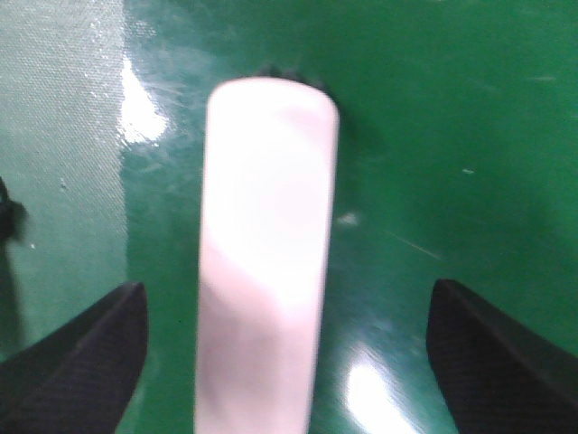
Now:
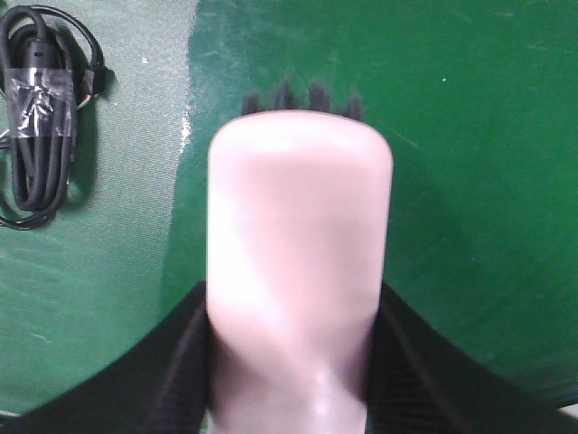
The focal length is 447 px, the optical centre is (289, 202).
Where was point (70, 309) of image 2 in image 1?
out of view
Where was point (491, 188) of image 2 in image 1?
[533, 294]
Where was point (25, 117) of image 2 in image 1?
out of view
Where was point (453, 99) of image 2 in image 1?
[479, 191]
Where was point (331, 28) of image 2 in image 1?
hidden
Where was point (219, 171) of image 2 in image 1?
moved
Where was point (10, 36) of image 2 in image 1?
out of view
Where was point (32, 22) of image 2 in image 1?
out of view
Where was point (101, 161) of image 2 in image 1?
[27, 313]
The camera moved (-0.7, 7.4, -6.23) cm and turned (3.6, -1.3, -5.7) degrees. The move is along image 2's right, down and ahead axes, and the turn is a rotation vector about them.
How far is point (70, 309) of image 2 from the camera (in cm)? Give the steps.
Match in image 1: out of view, so can't triangulate
Depth ≈ 27.4 cm
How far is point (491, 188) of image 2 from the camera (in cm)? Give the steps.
Match in image 1: (533, 294)
Lens distortion: small
Without the rotation = (533, 294) rotated by (-3.6, 1.3, 5.7) degrees = (538, 350)
Shift in y = 350 - 188 = 162 px
Pixels from centre = 350 - 202 = 148 px
Depth = (focal length * move down - pixels from centre * move ahead) / shift = (447 * 7.4 - 148 * (-6.23)) / 162 = (3307.8 - (-922.04)) / 162 = 4229.84 / 162 = 26.1 cm
